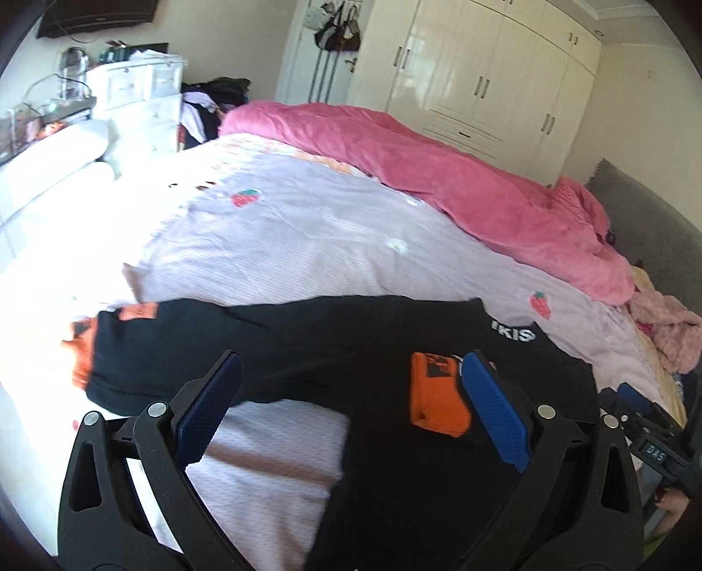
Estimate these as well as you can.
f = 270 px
how about pixel x=196, y=257, is it farther than 40 cm from the camera
True or false? False
Based on this photo, what's the distance between pixel x=196, y=257 and pixel x=126, y=321? Use a full sentence. Pixel x=126, y=321 lies at a distance from pixel x=196, y=257 of about 13.3 cm.
Please estimate how far pixel x=210, y=299 lies from pixel x=194, y=228. Use a full sentence. In the real scene, pixel x=210, y=299 and pixel x=194, y=228 are separated by 14.0 cm, point to point.
Could you estimate how far pixel x=210, y=299 is from the camera? Use a full sentence. In camera coordinates, pixel x=210, y=299 has a depth of 26.8 cm.
how far apart pixel x=460, y=387 and pixel x=545, y=230
Use a full sentence. The 3D distance between pixel x=460, y=387 and pixel x=545, y=230 comes to 48.0 cm.
Work out how far pixel x=545, y=230 is from the camera's viewpoint. Use a full sentence. Relative to the camera, pixel x=545, y=230 sits at a depth of 50.3 cm.
